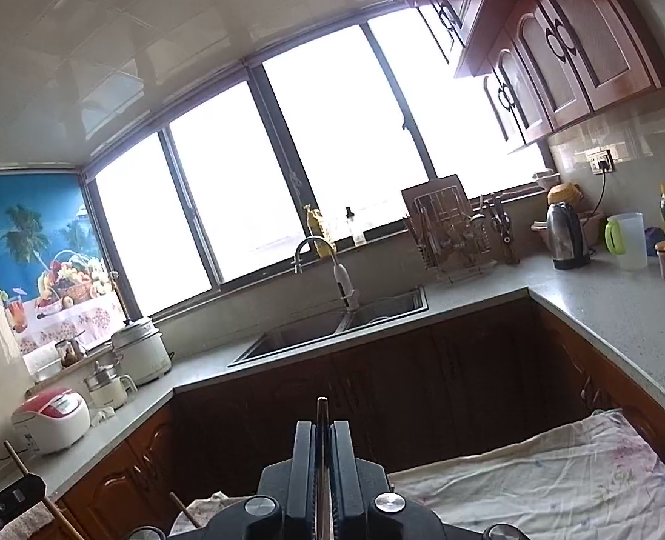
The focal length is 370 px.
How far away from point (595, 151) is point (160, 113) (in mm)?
2309

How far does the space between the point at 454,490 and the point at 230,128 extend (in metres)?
2.081

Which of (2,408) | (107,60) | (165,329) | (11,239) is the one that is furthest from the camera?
(165,329)

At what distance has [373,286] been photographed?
1.765 metres

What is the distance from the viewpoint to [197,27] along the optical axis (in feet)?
4.633

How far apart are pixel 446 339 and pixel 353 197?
993 mm

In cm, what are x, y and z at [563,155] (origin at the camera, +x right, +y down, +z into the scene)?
(114.1, -62.2, 155.3)

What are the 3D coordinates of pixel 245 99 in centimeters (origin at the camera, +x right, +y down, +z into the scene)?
(-48.0, -100.4, 196.8)

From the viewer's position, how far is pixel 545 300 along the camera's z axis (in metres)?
0.937

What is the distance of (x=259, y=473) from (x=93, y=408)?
805mm

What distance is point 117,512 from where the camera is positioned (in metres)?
0.889

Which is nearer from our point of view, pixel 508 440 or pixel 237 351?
pixel 508 440

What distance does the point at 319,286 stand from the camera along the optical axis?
1843 millimetres

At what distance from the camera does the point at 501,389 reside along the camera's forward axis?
1166 millimetres

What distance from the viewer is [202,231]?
2114 millimetres

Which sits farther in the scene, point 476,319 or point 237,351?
point 237,351

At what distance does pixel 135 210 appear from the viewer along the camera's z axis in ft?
7.139
